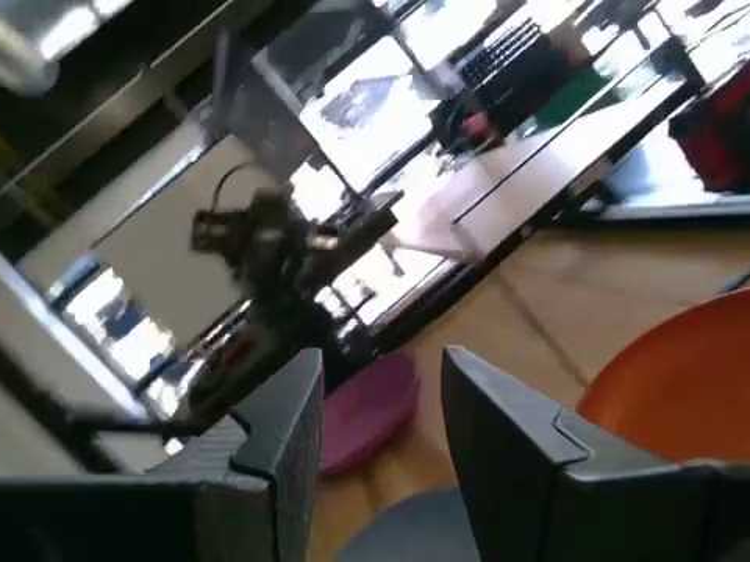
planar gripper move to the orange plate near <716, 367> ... Right 23.4 centimetres and down 10.9 centimetres.
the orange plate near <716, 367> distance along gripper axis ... 18.7 centimetres.
